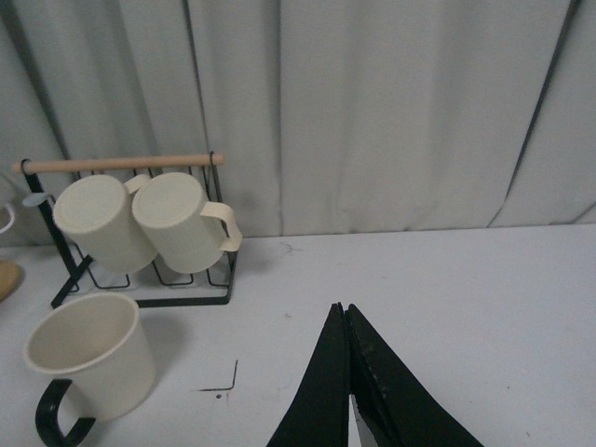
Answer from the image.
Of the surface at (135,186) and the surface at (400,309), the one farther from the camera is the surface at (400,309).
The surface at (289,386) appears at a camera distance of 37.4 cm.
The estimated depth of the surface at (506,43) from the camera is 41.9 cm.
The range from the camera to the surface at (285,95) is 44.9 cm.
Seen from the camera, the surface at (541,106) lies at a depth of 46.3 cm.
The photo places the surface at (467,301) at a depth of 47.2 cm.
